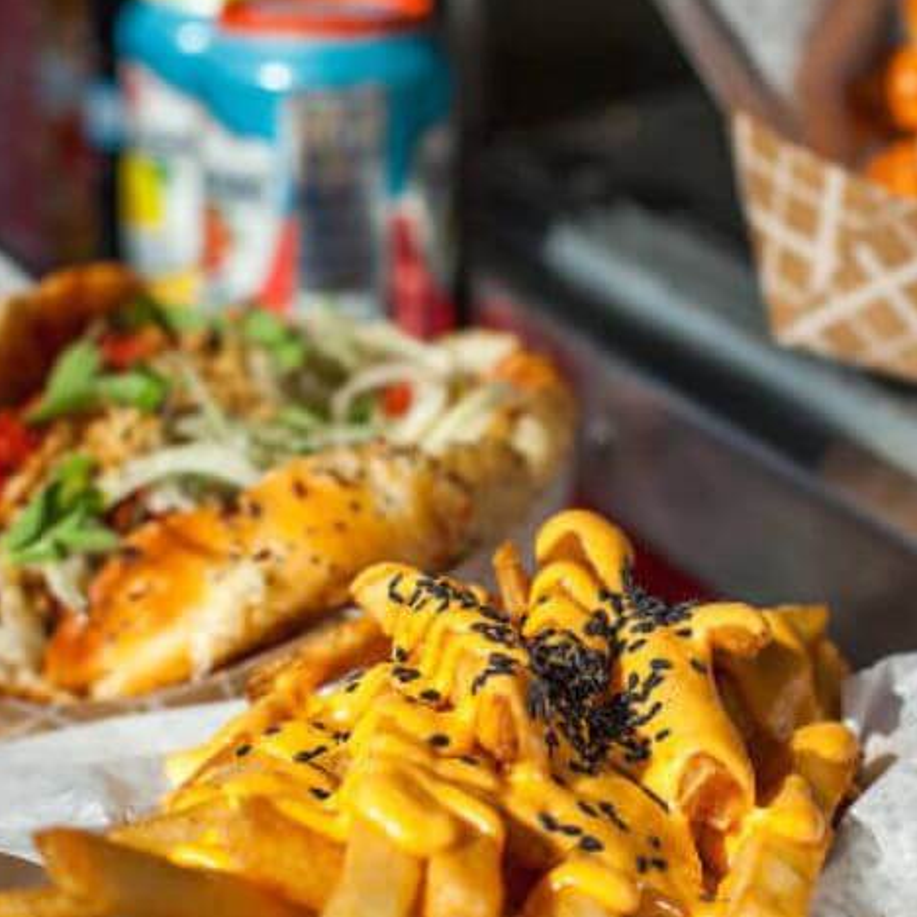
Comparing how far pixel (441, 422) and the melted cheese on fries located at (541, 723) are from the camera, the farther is pixel (441, 422).
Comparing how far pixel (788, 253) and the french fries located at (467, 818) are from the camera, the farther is pixel (788, 253).
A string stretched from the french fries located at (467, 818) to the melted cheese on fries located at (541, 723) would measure 3.0 centimetres.
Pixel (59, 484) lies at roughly 73.7 centimetres from the camera.
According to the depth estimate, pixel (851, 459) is 80.3 centimetres from the camera.
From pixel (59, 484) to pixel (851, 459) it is 21.5 centimetres.
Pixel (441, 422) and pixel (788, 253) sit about 10.7 centimetres from each other.
